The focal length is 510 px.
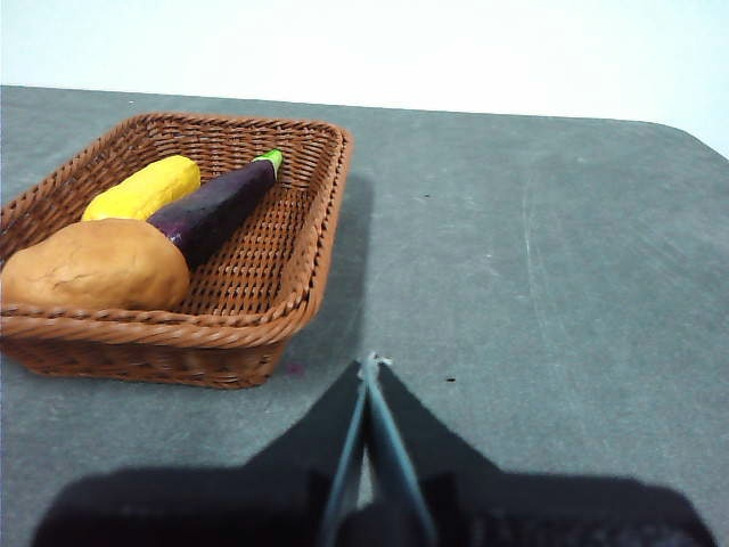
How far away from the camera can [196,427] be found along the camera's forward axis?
259mm

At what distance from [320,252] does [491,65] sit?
525 millimetres

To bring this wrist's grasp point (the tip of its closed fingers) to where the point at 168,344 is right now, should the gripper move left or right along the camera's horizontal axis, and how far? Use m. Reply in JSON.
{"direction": "left", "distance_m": 0.090}

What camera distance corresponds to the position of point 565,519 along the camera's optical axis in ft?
0.172

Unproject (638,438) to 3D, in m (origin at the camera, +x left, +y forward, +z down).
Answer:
(-0.139, 0.271, 0.088)

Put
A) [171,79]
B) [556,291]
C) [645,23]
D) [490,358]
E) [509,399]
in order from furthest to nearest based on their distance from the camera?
[171,79] → [645,23] → [556,291] → [490,358] → [509,399]

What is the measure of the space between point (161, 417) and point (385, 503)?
200mm

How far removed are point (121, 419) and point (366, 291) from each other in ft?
0.559

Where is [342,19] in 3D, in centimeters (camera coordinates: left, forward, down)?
(4.0, 66.1, -32.3)

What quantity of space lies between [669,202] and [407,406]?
52.2 cm

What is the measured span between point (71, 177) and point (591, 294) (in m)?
0.378

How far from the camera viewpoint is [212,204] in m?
0.351

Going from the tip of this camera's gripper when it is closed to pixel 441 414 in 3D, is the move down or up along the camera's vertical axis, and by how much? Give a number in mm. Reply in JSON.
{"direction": "down", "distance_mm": 51}

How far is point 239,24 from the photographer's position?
0.668 m

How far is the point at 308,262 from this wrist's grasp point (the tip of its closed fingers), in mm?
139

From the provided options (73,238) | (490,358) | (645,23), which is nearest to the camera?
(73,238)

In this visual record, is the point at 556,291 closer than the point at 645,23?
Yes

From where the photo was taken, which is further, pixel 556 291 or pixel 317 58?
pixel 317 58

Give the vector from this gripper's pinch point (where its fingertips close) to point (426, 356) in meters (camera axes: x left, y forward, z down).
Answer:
(-0.032, 0.178, 0.025)

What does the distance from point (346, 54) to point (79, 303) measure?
545 millimetres

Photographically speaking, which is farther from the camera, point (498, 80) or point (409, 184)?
point (498, 80)

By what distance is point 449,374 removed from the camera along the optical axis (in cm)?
30.0

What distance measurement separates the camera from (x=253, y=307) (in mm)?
330

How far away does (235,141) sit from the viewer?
45.3 cm

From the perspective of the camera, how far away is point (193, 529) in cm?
5.2

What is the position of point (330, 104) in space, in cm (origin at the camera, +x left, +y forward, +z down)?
(6.0, 72.6, -23.7)

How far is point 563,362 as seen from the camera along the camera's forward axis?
31.5 centimetres
